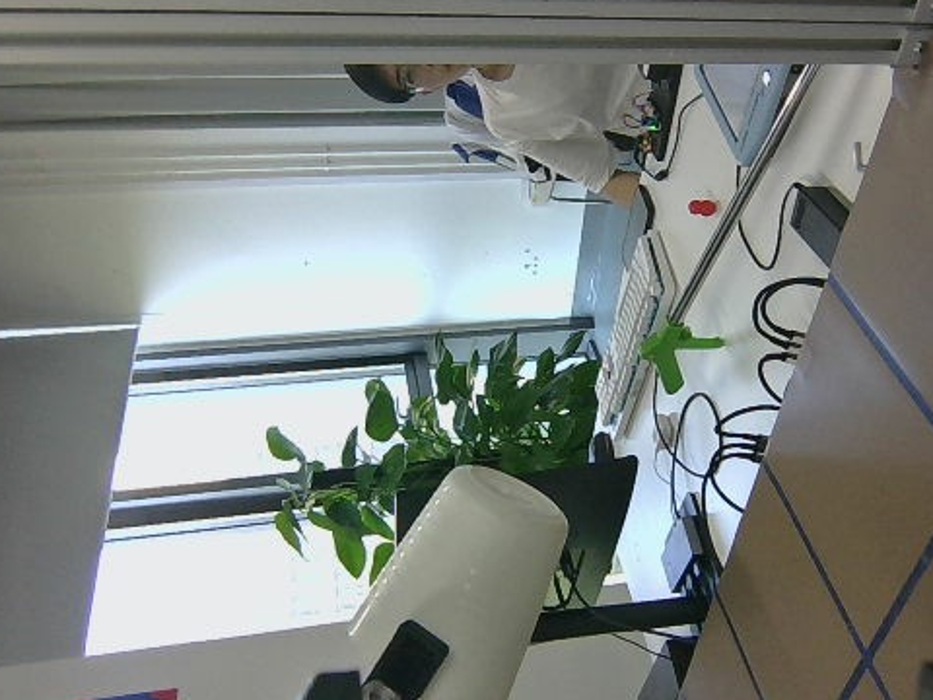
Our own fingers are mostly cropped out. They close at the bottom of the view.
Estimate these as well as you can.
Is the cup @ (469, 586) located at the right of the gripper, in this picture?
no
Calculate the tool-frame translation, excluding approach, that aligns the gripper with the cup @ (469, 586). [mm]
left: 51 mm, down: 53 mm
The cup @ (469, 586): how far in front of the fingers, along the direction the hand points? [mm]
about 192 mm
